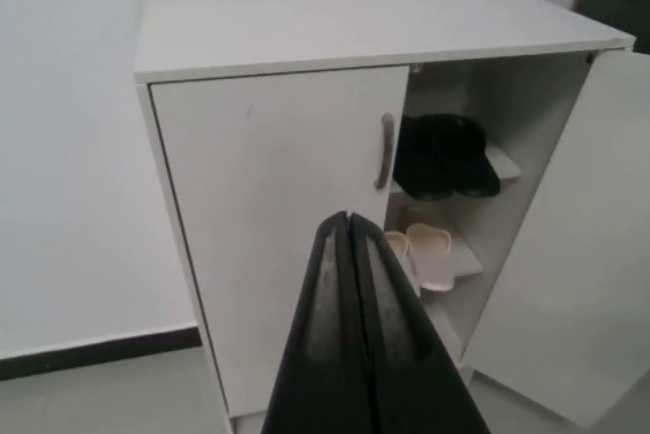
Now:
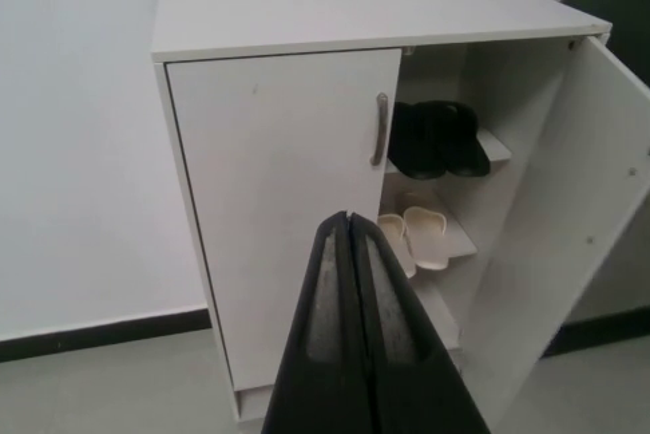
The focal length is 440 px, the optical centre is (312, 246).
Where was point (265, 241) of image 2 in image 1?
[261, 268]
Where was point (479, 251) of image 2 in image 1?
[486, 269]
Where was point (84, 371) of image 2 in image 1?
[73, 393]
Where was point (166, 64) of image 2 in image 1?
[150, 85]
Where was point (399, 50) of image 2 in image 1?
[406, 67]
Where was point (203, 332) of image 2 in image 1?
[195, 350]
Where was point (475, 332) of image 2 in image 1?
[481, 354]
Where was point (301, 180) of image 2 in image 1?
[300, 204]
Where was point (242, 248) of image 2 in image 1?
[236, 275]
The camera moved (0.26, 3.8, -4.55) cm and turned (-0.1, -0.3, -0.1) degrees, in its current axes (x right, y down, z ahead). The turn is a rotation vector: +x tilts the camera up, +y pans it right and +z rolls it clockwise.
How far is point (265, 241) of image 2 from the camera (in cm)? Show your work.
Same point in image 1: (261, 268)
Lens distortion: small
Corrected for the turn = (261, 268) rotated by (0.1, 0.3, 0.1) degrees = (263, 267)
Parallax in y = 267 - 241 = 26 px
Pixels from centre = 267 - 246 = 21 px
Depth = (focal length * move down - pixels from centre * move ahead) / parallax = (440 * 3.8 - 21 * (-4.55)) / 26 = (1672 - (-95.55)) / 26 = 1767.55 / 26 = 68.0 cm
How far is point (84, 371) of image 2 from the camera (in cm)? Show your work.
Same point in image 1: (73, 393)
Lens distortion: small
Corrected for the turn = (73, 393) rotated by (0.1, 0.3, 0.1) degrees = (76, 391)
Parallax in y = 391 - 371 = 20 px
Pixels from centre = 391 - 246 = 145 px
Depth = (focal length * move down - pixels from centre * move ahead) / parallax = (440 * 3.8 - 145 * (-4.55)) / 20 = (1672 - (-659.75)) / 20 = 2331.75 / 20 = 116.6 cm
